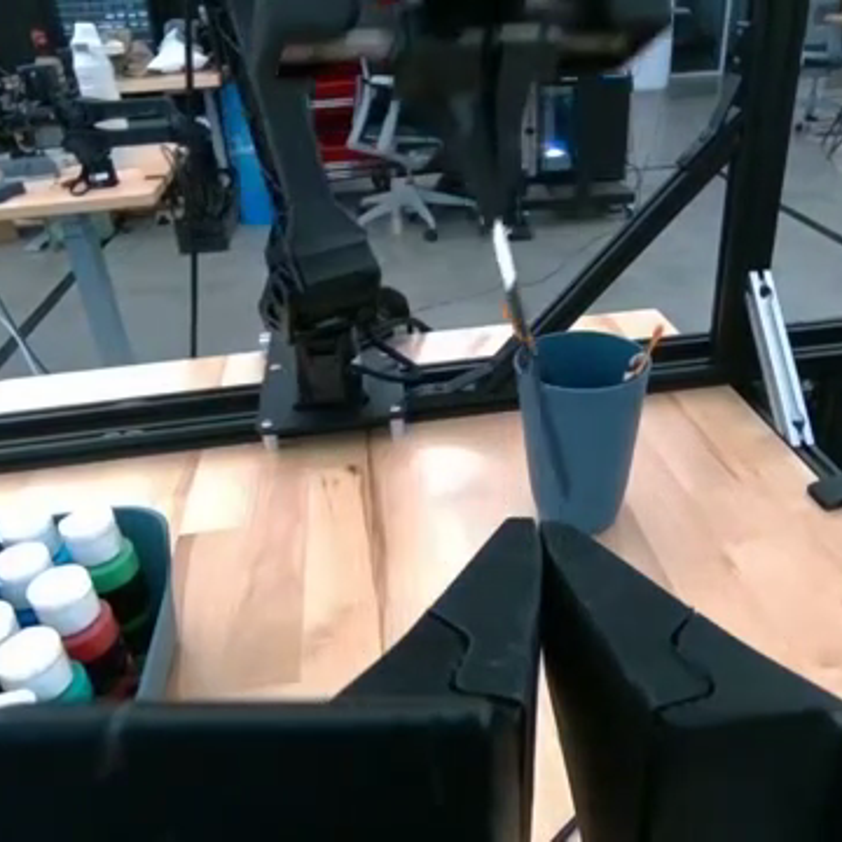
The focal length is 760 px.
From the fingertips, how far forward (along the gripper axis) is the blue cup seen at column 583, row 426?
Roughly 0.340 m.

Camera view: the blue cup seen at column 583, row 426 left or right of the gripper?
The blue cup seen at column 583, row 426? right.

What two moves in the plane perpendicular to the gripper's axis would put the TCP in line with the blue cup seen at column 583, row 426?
It's 0.057 m to the right and 0.103 m down.

